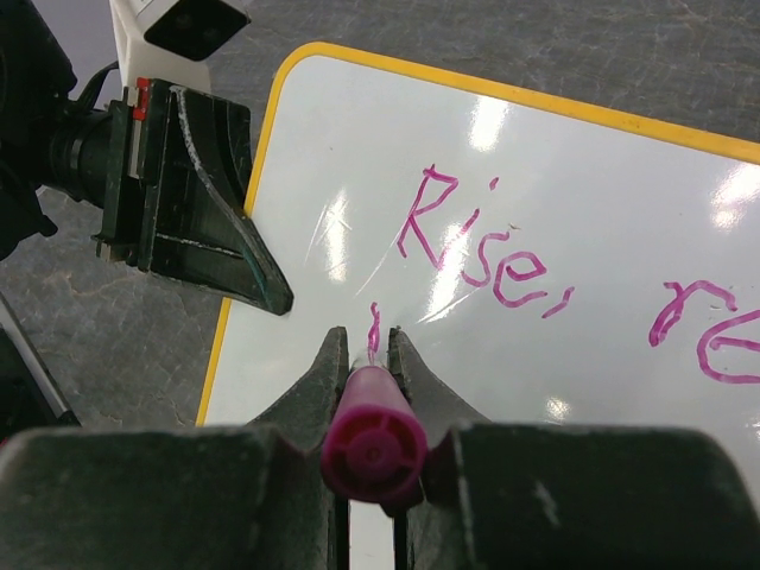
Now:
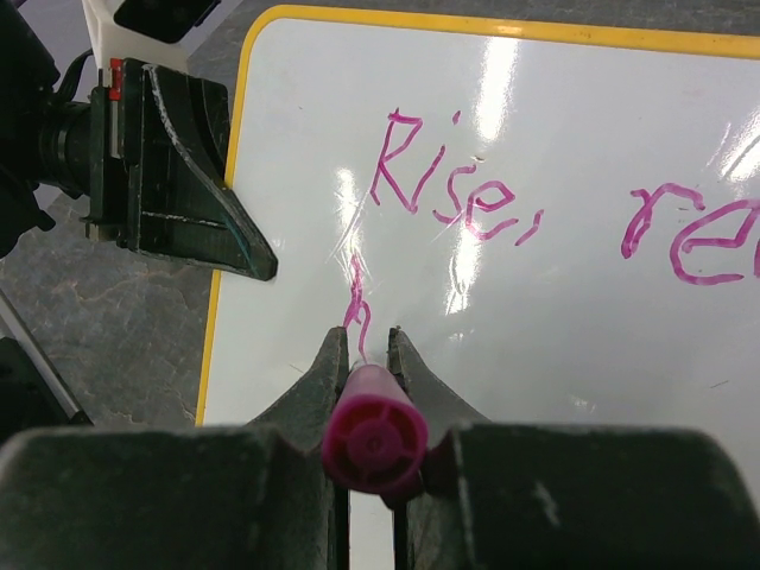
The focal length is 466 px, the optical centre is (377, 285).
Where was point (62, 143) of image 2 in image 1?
[75, 153]
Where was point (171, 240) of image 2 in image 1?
[183, 263]
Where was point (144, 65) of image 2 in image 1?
[171, 87]
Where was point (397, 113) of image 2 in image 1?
[432, 169]
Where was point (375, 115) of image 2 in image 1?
[411, 168]
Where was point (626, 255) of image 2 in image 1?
[653, 343]
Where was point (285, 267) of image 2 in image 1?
[300, 303]
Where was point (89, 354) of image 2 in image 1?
[81, 352]
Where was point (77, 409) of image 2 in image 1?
[65, 408]
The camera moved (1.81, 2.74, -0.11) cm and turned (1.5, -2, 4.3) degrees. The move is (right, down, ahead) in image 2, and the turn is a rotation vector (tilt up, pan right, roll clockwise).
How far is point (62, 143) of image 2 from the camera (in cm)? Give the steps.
In image 1: (75, 153)
Lens distortion: small
With the camera's turn undone = (75, 153) rotated by (-1.5, 2, -4.3) degrees = (91, 190)
Parallax in y = 190 - 143 = 47 px
Pixels from centre = 190 - 285 = -95 px
Depth = (focal length × move down - pixels from centre × move ahead) / parallax = (466 × 2.74 - (-95) × (-0.11)) / 47 = (1276.84 - 10.45) / 47 = 1266.39 / 47 = 26.9 cm
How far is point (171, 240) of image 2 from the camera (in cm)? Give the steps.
In image 1: (183, 263)
Lens distortion: small
With the camera's turn undone = (183, 263) rotated by (-1.5, 2, -4.3) degrees = (201, 289)
Parallax in y = 289 - 240 = 49 px
Pixels from centre = 289 - 285 = 4 px
Depth = (focal length × move down - pixels from centre × move ahead) / parallax = (466 × 2.74 - 4 × (-0.11)) / 49 = (1276.84 - (-0.44)) / 49 = 1277.28 / 49 = 26.1 cm
